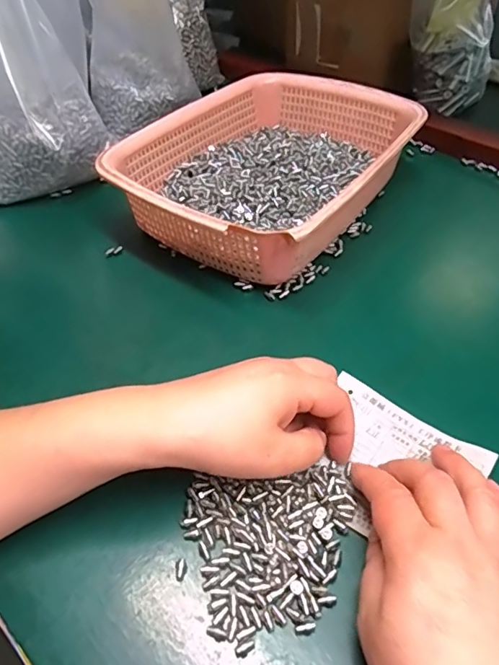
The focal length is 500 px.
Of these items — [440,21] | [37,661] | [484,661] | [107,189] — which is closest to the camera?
[484,661]

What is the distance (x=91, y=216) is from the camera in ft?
1.747

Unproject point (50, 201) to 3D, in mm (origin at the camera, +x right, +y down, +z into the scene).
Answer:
(-211, -139, 529)

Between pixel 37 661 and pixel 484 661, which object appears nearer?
pixel 484 661

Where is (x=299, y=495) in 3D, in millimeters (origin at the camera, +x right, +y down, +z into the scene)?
(29, 95, 290)

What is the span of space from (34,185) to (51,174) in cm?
2.3

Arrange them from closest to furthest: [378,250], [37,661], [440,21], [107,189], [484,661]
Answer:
[484,661]
[37,661]
[378,250]
[107,189]
[440,21]

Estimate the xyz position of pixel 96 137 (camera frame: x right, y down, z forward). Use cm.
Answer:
(-15.6, -19.9, 51.0)

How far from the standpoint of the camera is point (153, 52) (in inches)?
22.10

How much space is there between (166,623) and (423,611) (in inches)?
4.95

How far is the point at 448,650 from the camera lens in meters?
0.196

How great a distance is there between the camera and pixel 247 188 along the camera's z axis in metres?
0.476

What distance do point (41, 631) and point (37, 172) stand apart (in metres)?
0.401

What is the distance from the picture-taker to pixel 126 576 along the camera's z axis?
10.51 inches

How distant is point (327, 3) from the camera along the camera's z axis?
630 mm

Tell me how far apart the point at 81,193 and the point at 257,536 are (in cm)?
40.8

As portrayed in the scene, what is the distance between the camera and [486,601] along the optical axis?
0.692ft

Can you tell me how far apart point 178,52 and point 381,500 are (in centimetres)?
51.2

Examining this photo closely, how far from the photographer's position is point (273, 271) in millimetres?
408

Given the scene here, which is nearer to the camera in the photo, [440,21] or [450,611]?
[450,611]

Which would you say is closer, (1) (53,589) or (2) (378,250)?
(1) (53,589)

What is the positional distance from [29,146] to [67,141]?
1.34 inches

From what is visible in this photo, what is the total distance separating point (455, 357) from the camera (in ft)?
1.256
